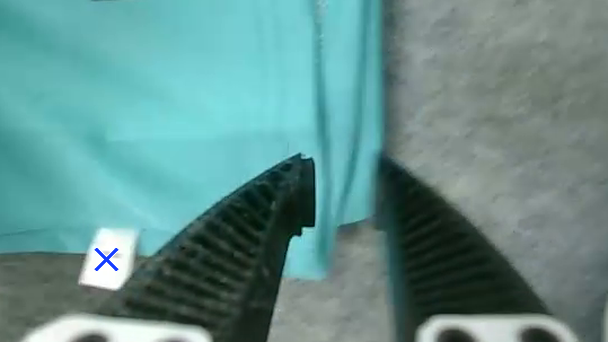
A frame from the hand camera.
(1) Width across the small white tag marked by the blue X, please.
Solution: 1.8 cm
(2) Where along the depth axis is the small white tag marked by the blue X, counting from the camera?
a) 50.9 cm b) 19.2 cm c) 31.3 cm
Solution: b)
